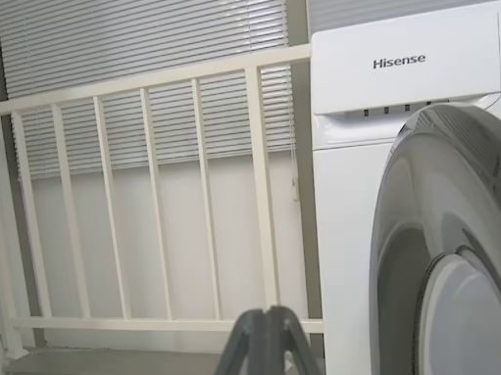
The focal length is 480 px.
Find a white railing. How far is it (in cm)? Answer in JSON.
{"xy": [248, 63], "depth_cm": 106.6}
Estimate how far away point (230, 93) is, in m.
1.153
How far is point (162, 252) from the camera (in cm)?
128.7
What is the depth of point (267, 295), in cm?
120.2
